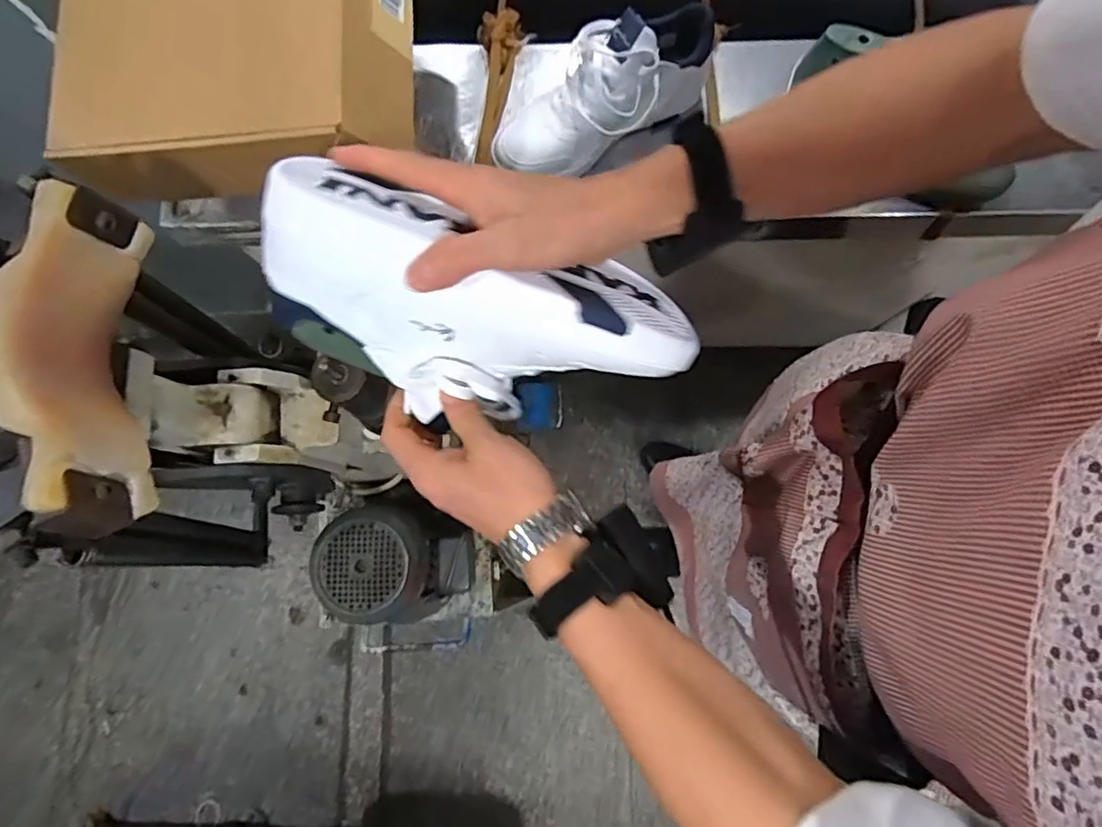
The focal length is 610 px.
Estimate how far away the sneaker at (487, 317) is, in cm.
41.0
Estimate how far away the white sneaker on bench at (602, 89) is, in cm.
64.8
